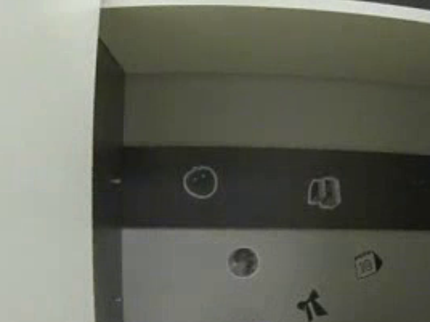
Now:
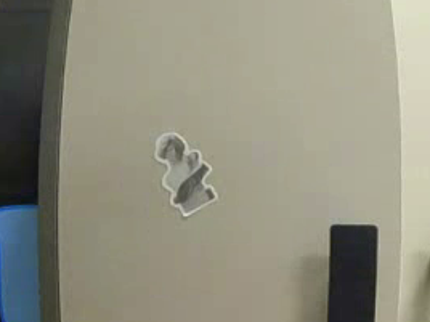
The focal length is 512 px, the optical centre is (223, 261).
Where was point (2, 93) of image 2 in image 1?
hidden
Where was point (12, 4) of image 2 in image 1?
out of view
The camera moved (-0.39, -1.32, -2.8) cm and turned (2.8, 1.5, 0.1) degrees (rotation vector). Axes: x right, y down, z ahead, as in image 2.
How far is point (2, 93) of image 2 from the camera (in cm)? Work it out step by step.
Same point in image 1: hidden, so can't triangulate
Depth by eye: about 89.2 cm
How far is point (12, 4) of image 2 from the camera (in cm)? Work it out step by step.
Same point in image 1: out of view, so can't triangulate
Depth by eye: about 87.7 cm
